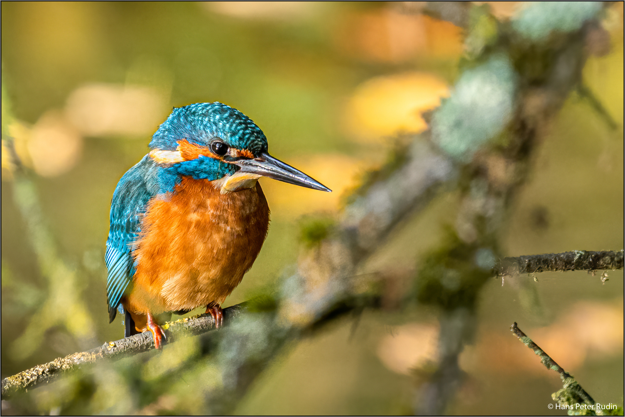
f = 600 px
the kingfisher physical width (centimetres): 6
measured depth of the kingfisher (centimetres): 25
